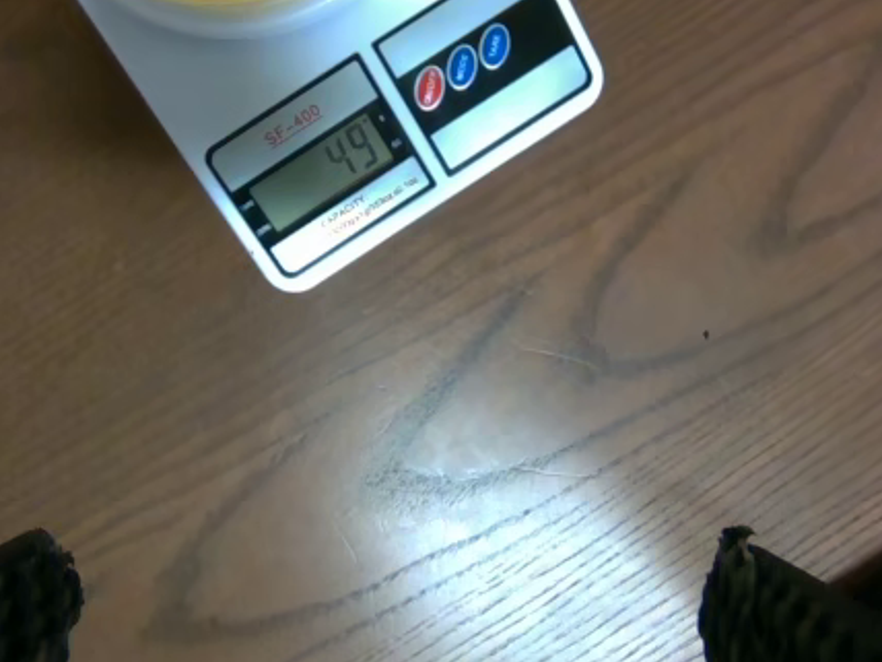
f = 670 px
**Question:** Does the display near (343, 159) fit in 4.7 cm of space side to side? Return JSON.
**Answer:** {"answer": true}

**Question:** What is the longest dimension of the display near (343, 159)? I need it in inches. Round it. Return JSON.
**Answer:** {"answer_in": 2}

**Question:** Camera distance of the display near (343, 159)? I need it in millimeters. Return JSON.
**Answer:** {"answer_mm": 249}

